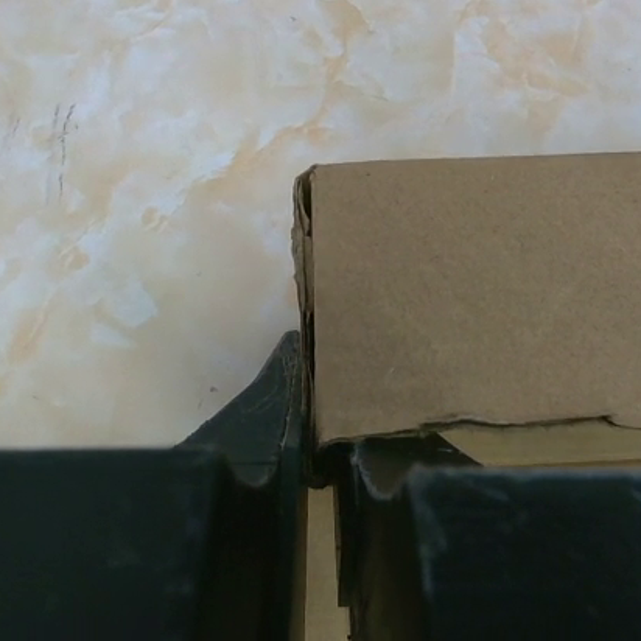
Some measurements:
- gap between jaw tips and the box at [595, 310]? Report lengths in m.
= 0.068
